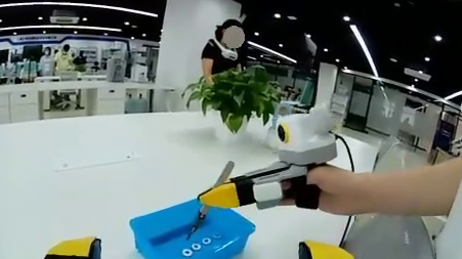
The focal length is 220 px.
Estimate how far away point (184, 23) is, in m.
3.125
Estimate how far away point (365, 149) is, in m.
1.153
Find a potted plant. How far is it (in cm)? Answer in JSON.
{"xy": [246, 94], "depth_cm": 79.8}
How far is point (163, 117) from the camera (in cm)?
119.3
